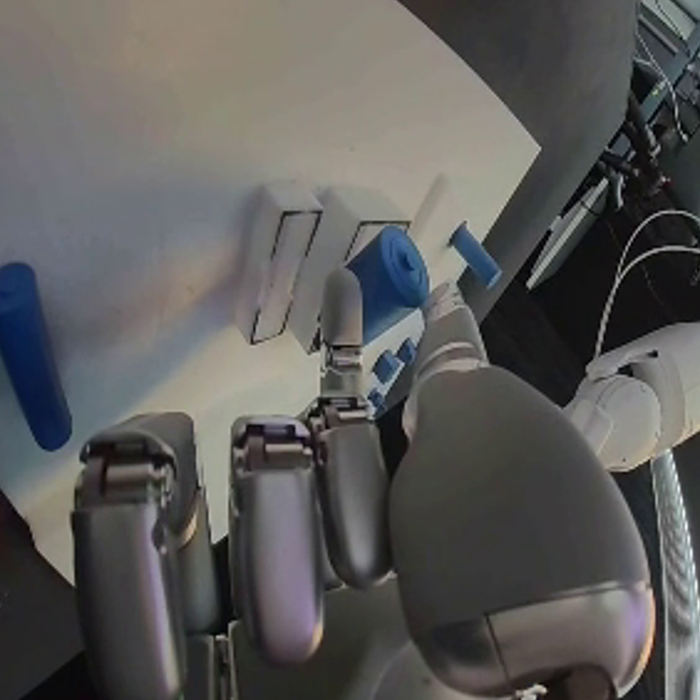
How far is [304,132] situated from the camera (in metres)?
0.11

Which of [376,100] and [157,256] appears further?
[376,100]

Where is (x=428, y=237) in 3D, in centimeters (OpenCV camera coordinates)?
(5.0, -6.0, 21.2)

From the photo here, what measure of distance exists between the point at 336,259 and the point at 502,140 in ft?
0.53

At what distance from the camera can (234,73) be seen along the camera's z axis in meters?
0.08

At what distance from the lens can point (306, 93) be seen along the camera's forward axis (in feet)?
0.33

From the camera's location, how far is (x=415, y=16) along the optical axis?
0.10 m

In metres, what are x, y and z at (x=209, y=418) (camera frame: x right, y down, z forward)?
(-0.079, 0.029, 0.179)

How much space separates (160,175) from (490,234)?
0.33m

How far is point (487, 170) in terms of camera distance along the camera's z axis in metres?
0.22

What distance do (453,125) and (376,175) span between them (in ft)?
0.18

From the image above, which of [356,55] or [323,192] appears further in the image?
[323,192]

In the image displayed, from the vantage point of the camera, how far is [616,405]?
0.854 feet

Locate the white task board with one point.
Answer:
[110,90]

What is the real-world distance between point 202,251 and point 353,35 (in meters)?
0.08

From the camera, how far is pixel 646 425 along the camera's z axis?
0.792 feet

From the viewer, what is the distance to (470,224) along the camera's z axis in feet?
0.88

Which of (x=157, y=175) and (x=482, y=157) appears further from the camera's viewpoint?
(x=482, y=157)
